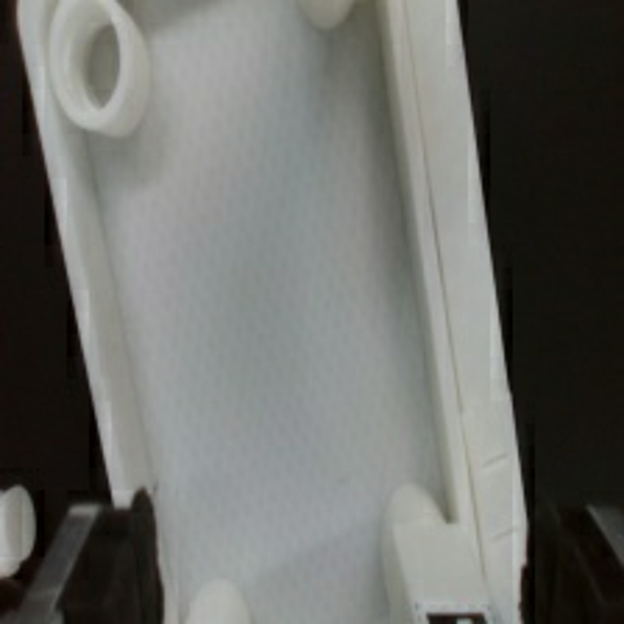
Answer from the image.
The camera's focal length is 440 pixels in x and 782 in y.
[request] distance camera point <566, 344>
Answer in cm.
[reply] 21.8
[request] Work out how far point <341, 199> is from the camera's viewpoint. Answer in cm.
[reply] 21.1
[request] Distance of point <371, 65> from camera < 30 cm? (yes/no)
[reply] yes
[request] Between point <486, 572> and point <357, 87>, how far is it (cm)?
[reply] 13.8
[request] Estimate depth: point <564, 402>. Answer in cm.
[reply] 22.0
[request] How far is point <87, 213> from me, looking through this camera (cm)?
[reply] 19.9
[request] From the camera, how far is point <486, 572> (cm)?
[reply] 20.0
